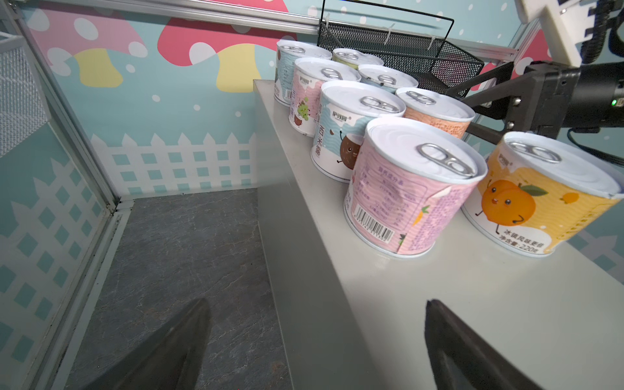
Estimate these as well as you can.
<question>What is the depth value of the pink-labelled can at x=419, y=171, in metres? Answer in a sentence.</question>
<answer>The pink-labelled can at x=419, y=171 has a depth from the camera of 0.111 m.</answer>
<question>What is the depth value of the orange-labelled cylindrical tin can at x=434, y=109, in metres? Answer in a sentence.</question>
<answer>The orange-labelled cylindrical tin can at x=434, y=109 has a depth from the camera of 0.199 m.</answer>
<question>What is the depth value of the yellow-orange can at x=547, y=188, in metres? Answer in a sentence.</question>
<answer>The yellow-orange can at x=547, y=188 has a depth from the camera of 0.136 m.</answer>
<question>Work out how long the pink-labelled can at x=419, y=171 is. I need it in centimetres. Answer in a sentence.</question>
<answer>The actual length of the pink-labelled can at x=419, y=171 is close to 9.4 cm.</answer>
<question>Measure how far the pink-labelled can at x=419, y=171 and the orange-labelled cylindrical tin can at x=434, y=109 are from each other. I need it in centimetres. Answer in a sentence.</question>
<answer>The distance of the pink-labelled can at x=419, y=171 from the orange-labelled cylindrical tin can at x=434, y=109 is about 12.0 cm.</answer>
